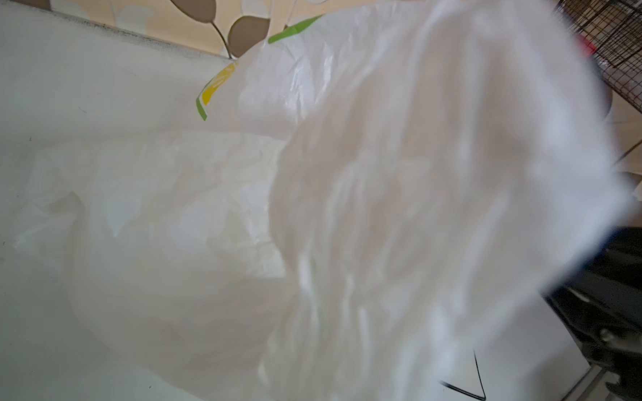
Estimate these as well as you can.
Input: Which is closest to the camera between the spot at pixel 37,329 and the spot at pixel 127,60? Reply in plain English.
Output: the spot at pixel 37,329
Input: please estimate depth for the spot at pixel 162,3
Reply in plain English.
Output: About 427 millimeters from the camera.
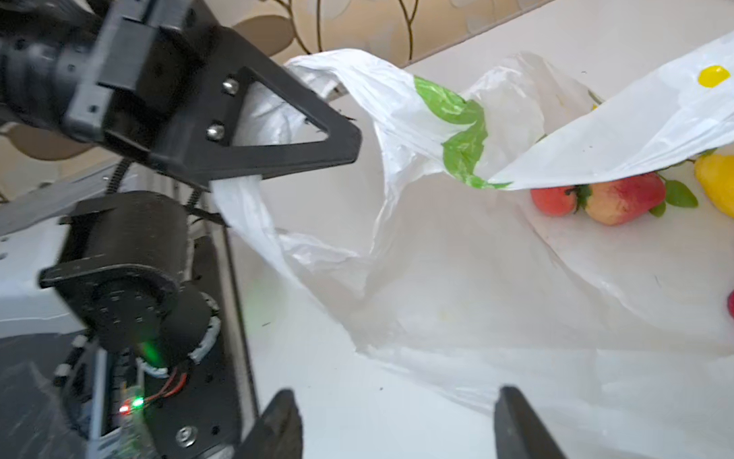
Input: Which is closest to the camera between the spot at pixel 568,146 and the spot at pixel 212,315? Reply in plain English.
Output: the spot at pixel 568,146
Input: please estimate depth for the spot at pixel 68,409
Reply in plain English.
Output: About 425 millimeters from the camera.
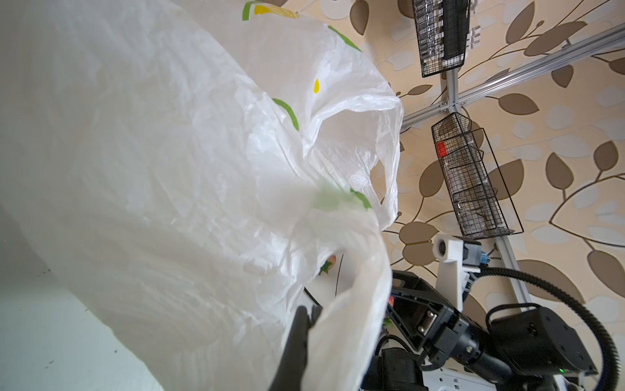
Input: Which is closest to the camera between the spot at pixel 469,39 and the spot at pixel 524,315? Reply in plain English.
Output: the spot at pixel 524,315
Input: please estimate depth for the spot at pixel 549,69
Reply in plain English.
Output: About 726 millimeters from the camera.
